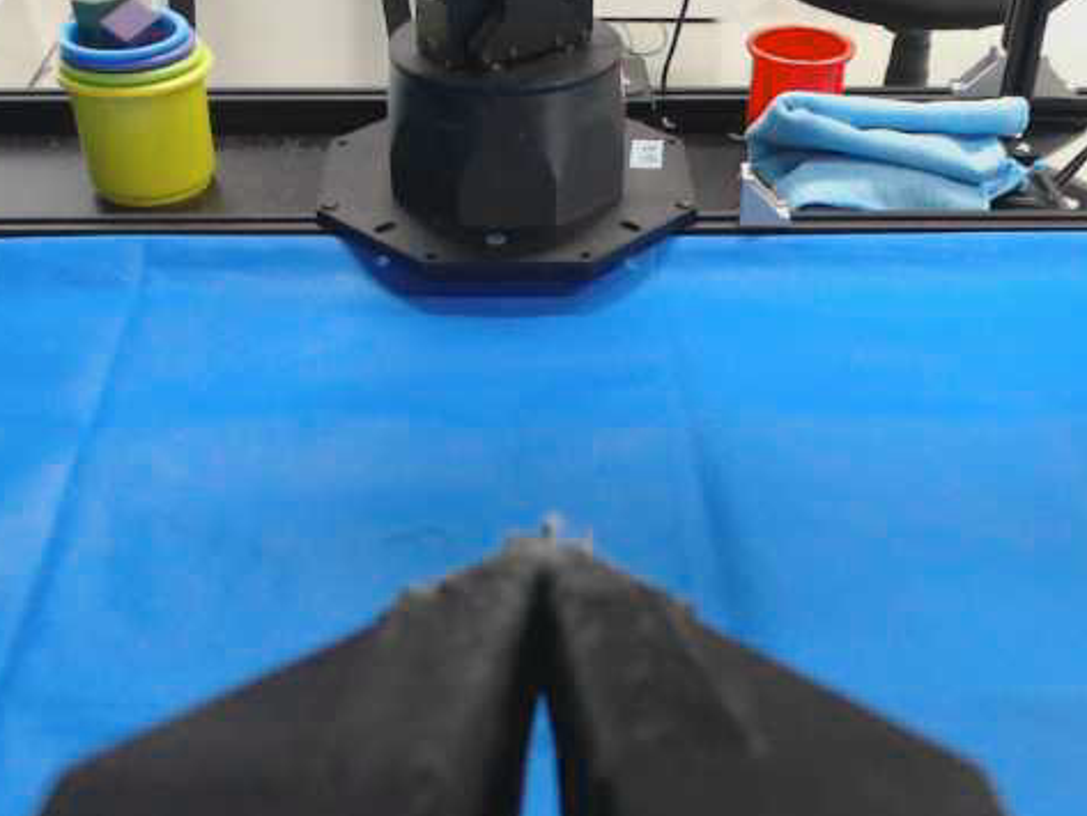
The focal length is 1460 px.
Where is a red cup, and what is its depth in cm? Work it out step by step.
Pixel: (800, 63)
Edge pixels: (752, 74), (844, 74)
Span in the image = 844 − 752 = 92 px
True span ≈ 5.9 cm
Distance from the camera = focal length × true span ÷ span in the image = 1460 × 5.9 ÷ 92 = 93.6 cm
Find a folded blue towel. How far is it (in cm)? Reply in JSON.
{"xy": [890, 148], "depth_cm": 87.5}
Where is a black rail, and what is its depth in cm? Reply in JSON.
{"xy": [95, 224], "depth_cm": 84.6}
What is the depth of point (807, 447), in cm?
67.3
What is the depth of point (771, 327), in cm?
76.2
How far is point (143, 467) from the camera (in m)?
0.657
